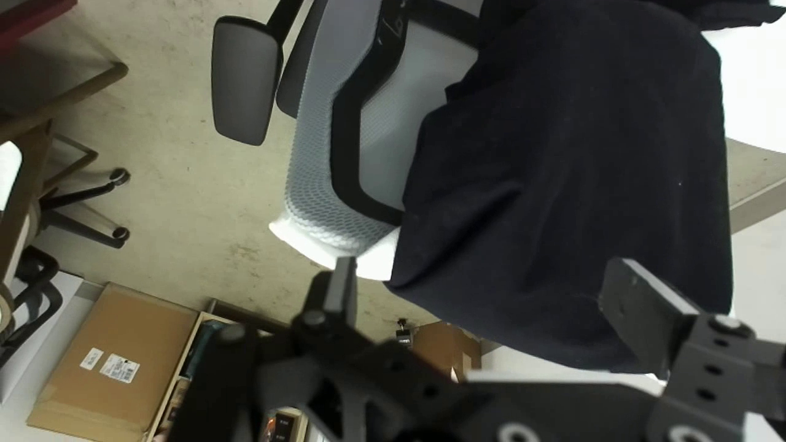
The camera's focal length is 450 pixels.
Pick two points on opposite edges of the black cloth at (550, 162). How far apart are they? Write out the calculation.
Actual size: about 16.9 cm
Edge pixels: (418, 140), (727, 193)
Size in the image = sqrt((727 - 418)^2 + (193 - 140)^2) = 314 px
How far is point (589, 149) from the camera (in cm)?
22.3
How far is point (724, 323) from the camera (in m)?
0.11
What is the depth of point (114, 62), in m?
1.54
